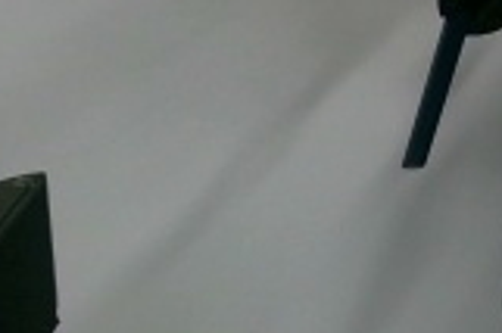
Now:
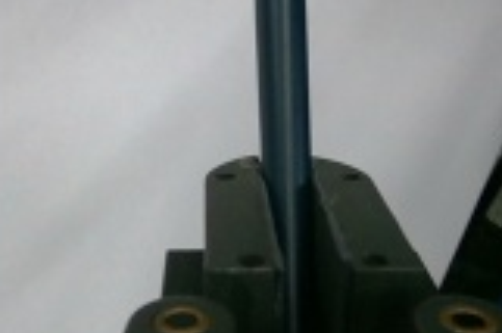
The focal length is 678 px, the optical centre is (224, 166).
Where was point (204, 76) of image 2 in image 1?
[331, 128]
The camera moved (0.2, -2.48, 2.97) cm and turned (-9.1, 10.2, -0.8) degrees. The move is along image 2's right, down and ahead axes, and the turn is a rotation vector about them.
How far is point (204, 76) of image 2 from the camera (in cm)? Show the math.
Same point in image 1: (331, 128)
Lens distortion: small
With the camera's turn undone = (331, 128) rotated by (9.1, -10.2, 0.8) degrees = (211, 20)
Shift in y = 20 - 76 = -56 px
Pixels from centre = 20 - 166 = -146 px
Depth = (focal length * move down - pixels from centre * move ahead) / shift = (678 * (-2.48) - (-146) * 2.97) / (-56) = (-1681.44 - (-433.62)) / (-56) = -1247.82 / (-56) = 22.3 cm
